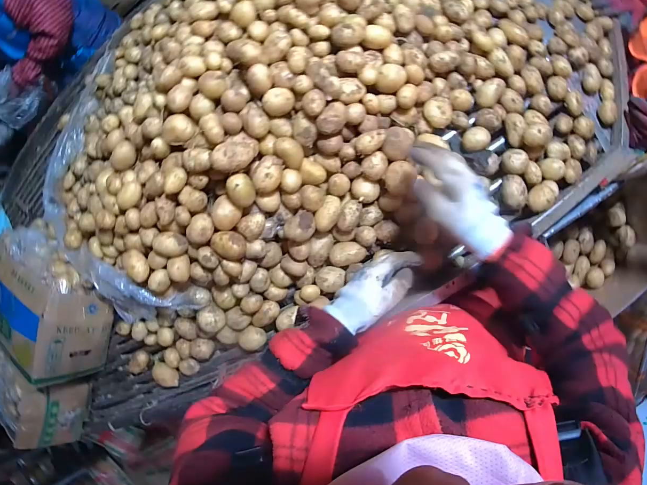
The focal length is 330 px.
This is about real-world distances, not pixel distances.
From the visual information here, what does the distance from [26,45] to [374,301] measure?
3.794ft

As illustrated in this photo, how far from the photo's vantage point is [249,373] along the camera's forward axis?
0.403 m

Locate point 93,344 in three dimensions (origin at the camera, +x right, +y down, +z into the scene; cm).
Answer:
(-56.3, 27.1, 64.3)

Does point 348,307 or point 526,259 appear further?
point 348,307

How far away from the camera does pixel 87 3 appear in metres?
0.634

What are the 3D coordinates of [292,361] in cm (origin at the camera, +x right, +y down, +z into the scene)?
(-3.7, 15.1, 39.5)

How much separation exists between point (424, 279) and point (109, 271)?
1.934 ft

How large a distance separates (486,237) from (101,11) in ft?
4.150

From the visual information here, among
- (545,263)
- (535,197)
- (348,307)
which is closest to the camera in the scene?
(545,263)

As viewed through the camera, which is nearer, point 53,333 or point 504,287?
point 504,287

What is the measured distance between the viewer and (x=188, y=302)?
1.850 feet

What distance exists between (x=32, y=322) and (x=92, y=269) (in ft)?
0.682

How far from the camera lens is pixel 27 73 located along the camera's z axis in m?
0.570

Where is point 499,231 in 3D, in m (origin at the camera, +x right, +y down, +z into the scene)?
(0.221, -0.011, 0.367)

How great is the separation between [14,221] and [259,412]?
1.227 meters

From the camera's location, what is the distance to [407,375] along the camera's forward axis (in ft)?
0.847

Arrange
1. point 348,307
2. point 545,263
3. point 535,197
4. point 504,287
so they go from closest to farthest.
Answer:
point 545,263
point 504,287
point 348,307
point 535,197

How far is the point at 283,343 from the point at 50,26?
1.006 metres

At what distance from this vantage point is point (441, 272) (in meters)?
0.554

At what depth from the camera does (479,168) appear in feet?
1.686

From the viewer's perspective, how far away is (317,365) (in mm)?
411

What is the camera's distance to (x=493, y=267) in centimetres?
36.2

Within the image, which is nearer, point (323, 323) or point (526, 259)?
point (526, 259)
